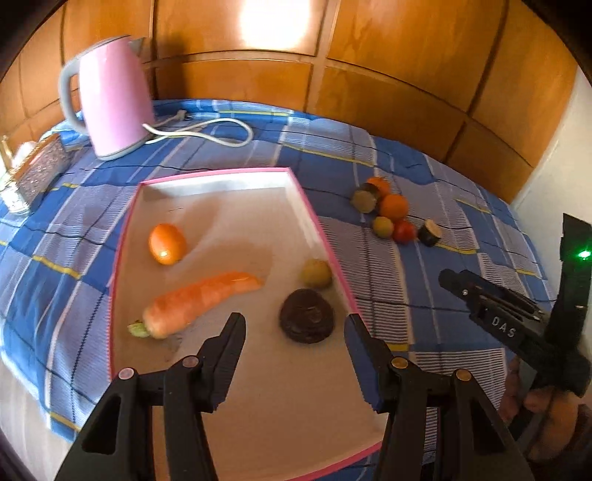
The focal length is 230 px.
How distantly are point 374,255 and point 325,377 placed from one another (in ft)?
0.485

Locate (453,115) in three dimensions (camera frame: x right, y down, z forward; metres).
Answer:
(0.392, -0.349, 0.374)

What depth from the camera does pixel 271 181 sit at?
0.892 feet

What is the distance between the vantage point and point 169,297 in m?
0.145

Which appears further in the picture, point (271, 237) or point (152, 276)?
point (271, 237)

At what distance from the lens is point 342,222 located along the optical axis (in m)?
0.273

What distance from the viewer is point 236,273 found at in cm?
18.5

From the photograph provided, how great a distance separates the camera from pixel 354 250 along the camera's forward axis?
0.248 m

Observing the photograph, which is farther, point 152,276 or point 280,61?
point 280,61

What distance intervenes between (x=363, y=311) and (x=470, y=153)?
23.35 inches

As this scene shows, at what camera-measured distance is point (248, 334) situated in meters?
0.171

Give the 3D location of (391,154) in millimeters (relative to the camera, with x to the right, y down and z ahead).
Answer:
(197, -209, 398)

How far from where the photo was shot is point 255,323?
0.177 metres

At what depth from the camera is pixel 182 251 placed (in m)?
0.186

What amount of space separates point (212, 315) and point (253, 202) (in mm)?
143

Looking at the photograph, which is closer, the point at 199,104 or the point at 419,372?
the point at 419,372

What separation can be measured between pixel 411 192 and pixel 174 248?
14.51 inches

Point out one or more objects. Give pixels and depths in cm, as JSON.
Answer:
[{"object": "carrot", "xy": [196, 303], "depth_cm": 15.4}, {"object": "pink-rimmed tray", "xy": [315, 218], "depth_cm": 22.0}]
